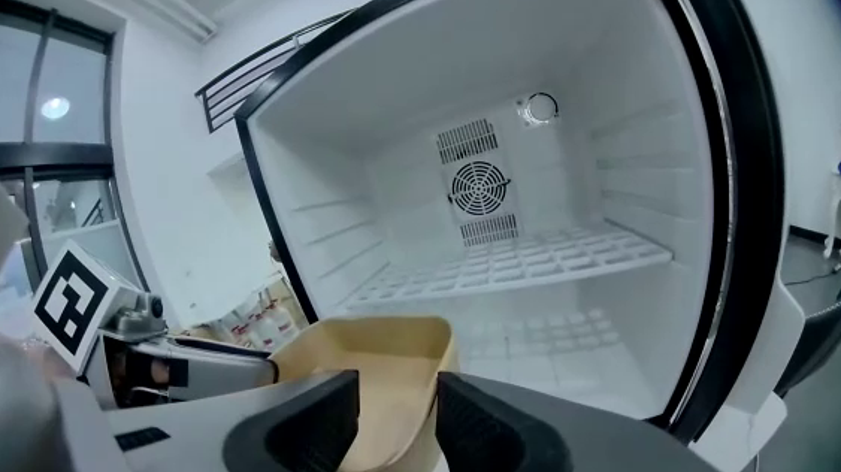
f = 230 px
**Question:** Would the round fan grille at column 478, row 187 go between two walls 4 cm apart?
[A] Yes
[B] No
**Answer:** [B]

